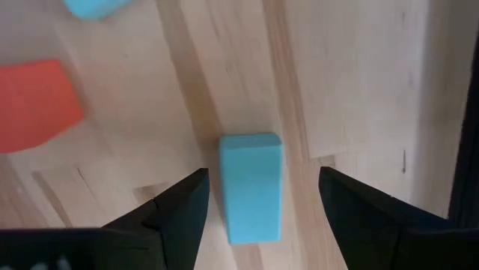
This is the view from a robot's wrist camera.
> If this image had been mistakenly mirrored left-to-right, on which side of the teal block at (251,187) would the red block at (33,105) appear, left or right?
right
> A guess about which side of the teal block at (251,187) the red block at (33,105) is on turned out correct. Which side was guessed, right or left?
left
